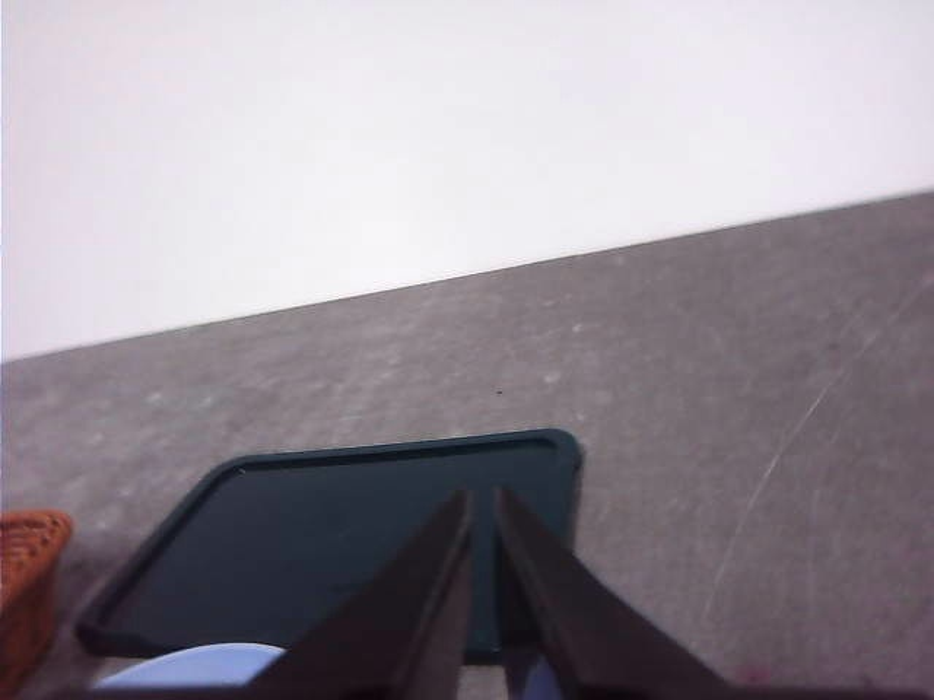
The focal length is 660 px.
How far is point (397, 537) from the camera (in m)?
0.36
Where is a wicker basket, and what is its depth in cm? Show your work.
Location: (34, 535)
Edge pixels: (35, 511), (35, 665)
Apparent size = 665 - 511 = 154 px
Real size ≈ 8.0 cm
Distance from the camera = focal length * real size / apparent size = 660 * 8.0 / 154 = 34.3 cm
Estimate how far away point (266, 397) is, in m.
0.59
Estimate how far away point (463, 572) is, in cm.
9.5
